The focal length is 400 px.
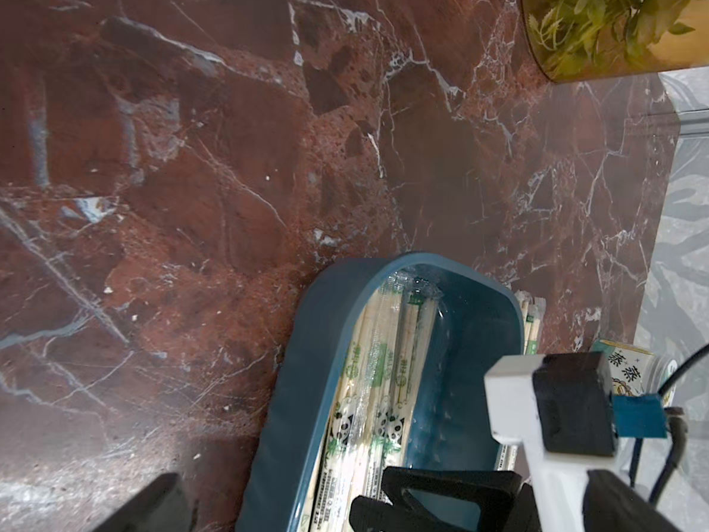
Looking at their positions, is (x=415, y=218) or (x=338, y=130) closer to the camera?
(x=338, y=130)

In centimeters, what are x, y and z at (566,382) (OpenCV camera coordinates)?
(8.1, 4.1, 14.6)

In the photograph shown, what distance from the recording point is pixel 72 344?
17.5 centimetres

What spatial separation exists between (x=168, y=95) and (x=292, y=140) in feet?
0.20

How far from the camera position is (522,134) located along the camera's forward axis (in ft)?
1.16

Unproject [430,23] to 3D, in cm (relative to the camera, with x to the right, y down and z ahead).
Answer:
(5.3, -15.5, 26.9)

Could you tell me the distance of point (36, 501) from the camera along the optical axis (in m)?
0.17

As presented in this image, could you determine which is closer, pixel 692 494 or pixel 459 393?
pixel 459 393

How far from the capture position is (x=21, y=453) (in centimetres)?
17.0

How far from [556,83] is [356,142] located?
0.25m

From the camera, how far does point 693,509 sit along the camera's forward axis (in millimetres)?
588

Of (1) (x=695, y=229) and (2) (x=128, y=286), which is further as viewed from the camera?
(1) (x=695, y=229)

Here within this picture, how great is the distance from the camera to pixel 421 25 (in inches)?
10.39

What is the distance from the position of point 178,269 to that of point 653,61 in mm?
369

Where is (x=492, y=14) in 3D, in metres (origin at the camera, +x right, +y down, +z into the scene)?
(0.109, -0.185, 0.305)

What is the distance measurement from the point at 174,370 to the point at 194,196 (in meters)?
0.08

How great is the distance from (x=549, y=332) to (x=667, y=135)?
16.14 inches

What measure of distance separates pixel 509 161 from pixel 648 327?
530 mm

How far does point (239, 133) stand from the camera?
203 millimetres

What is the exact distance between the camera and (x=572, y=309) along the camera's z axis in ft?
1.53

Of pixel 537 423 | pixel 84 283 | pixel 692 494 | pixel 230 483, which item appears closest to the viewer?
pixel 537 423

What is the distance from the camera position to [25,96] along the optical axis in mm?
156

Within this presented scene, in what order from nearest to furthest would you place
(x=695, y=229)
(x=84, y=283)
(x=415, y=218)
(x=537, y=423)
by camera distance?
(x=537, y=423), (x=84, y=283), (x=415, y=218), (x=695, y=229)
